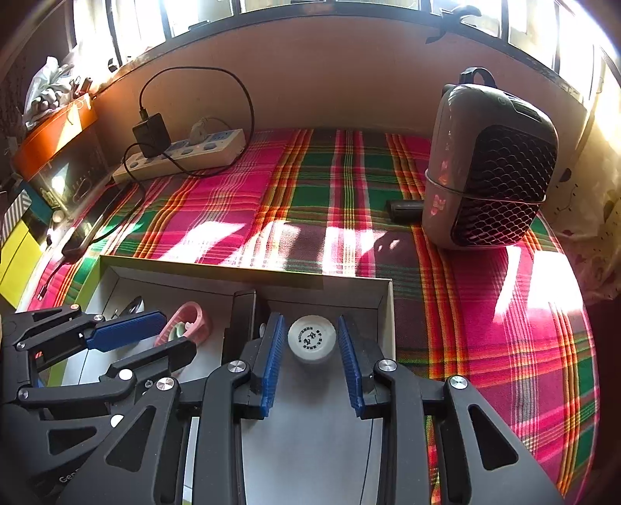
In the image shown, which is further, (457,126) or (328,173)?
(328,173)

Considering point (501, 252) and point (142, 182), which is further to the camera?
point (142, 182)

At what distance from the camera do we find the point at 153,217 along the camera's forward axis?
0.234 metres

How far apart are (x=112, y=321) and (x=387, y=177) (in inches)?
11.13

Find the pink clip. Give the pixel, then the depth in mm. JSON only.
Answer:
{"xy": [186, 324], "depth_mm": 134}

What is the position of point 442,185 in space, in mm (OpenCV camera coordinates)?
(89, -50, 137)

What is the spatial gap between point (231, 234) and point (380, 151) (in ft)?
0.723

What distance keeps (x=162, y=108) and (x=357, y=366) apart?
19.69 inches

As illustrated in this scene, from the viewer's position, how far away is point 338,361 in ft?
0.432

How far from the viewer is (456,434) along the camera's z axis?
45 millimetres

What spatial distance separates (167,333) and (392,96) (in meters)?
0.396

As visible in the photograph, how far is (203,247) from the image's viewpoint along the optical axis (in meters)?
0.197

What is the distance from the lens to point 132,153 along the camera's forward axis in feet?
1.276

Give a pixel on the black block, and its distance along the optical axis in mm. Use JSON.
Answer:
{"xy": [243, 319], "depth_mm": 124}

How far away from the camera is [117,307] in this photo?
0.532ft

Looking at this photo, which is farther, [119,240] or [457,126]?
[119,240]

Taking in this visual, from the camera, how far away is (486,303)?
0.474 ft

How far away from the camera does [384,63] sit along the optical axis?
0.241 meters

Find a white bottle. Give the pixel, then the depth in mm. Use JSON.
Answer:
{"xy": [311, 339], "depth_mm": 123}

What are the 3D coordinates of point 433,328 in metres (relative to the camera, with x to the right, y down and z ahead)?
(0.083, 0.045, 0.139)
